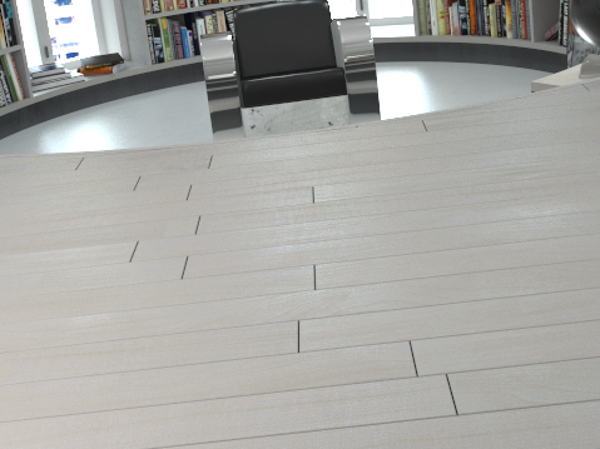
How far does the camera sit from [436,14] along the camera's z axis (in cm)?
723

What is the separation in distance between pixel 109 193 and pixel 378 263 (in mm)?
956

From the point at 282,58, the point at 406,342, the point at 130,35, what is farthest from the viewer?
the point at 130,35

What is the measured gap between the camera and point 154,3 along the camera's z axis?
7295mm

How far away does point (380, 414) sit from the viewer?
1.69 m

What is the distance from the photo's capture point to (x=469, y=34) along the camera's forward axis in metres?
7.14

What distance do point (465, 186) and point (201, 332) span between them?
874 mm

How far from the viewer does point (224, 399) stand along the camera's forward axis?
5.89 ft

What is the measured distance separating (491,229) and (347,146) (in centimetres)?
81

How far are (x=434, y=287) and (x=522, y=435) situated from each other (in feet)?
1.82

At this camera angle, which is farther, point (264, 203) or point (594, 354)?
point (264, 203)

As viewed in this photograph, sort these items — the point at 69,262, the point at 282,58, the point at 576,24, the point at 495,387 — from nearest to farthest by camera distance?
1. the point at 495,387
2. the point at 69,262
3. the point at 576,24
4. the point at 282,58

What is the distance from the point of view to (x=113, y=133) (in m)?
6.44

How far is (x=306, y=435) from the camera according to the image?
1.66 metres

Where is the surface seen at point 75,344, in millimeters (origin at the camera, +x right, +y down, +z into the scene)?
(-408, 217, 2062)

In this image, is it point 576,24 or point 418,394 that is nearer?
point 418,394

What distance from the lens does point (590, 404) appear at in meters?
1.65

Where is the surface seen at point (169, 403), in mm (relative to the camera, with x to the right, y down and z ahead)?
(-207, 283, 1808)

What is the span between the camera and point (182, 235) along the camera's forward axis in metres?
2.55

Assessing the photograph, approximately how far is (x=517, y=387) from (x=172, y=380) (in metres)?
0.57

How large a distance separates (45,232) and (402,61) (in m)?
5.02

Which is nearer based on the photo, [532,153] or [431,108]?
[532,153]

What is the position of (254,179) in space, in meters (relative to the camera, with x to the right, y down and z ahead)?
(-0.12, -0.12, 2.89)
